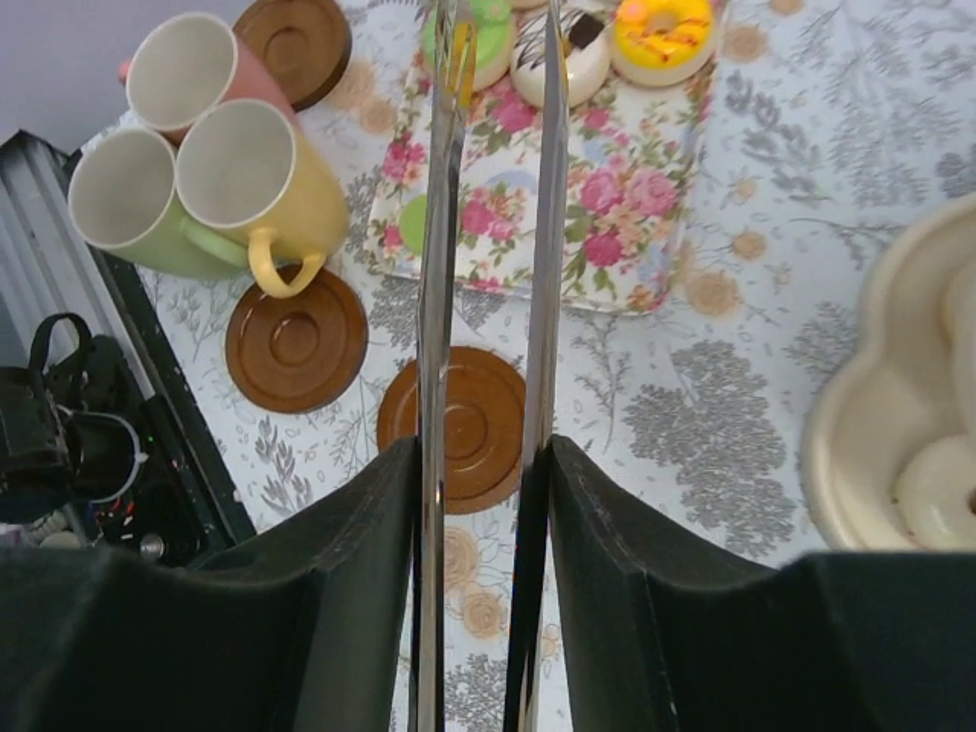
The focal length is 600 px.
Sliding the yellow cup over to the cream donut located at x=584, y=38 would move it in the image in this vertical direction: up.
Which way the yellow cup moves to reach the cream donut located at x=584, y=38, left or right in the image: right.
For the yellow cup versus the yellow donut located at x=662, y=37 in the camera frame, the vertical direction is down.
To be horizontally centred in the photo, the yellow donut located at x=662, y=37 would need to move left.
